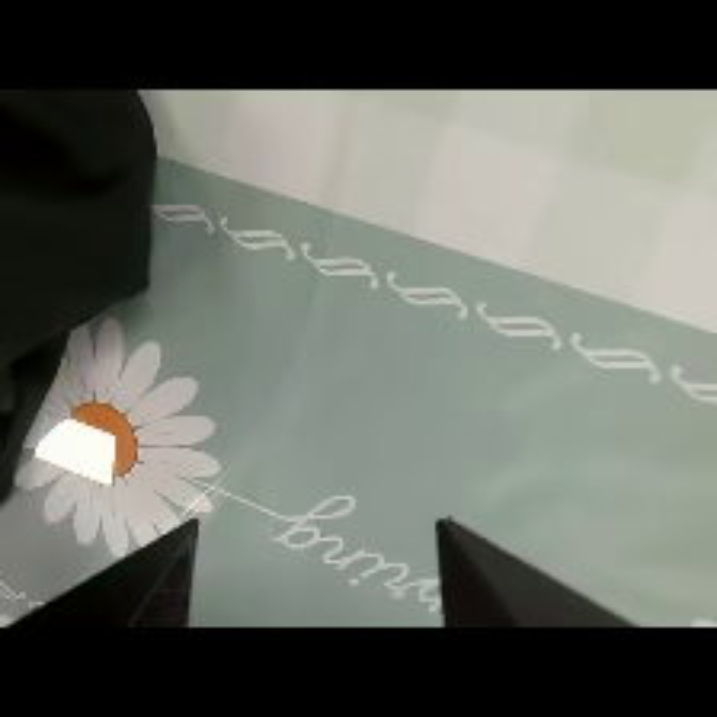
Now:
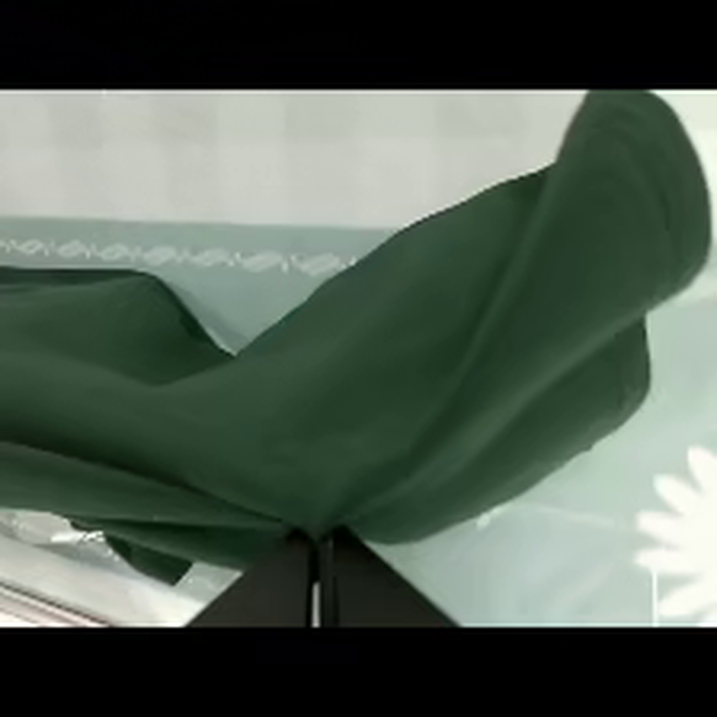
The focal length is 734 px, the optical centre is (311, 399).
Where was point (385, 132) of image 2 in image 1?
[548, 135]
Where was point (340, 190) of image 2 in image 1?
[455, 189]
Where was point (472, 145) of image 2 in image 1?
[660, 190]
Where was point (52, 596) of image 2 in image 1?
out of view
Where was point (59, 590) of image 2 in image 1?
out of view
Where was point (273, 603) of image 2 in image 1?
on the gripper
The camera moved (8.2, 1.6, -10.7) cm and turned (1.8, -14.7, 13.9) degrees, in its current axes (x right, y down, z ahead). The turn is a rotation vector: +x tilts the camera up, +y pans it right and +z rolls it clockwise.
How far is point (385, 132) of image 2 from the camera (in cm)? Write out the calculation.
Match in image 1: (548, 135)
Lens distortion: small
Corrected for the turn = (548, 135) rotated by (-1.8, 14.7, -13.9) degrees = (694, 54)
Shift in x = 694 − 385 = 309 px
Pixels from centre = 694 − 311 = 383 px
Depth = (focal length × move right − pixels from centre × move ahead) ÷ shift = (734 × 8.2 − 383 × (-10.7)) ÷ 309 = (6018.8 − (-4098.1)) ÷ 309 = 10116.9 ÷ 309 = 32.7 cm
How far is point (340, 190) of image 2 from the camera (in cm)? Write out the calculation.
Match in image 1: (455, 189)
Lens distortion: small
Corrected for the turn = (455, 189) rotated by (-1.8, 14.7, -13.9) degrees = (603, 144)
Shift in x = 603 − 340 = 263 px
Pixels from centre = 603 − 311 = 292 px
Depth = (focal length × move right − pixels from centre × move ahead) ÷ shift = (734 × 8.2 − 292 × (-10.7)) ÷ 263 = (6018.8 − (-3124.4)) ÷ 263 = 9143.2 ÷ 263 = 34.8 cm
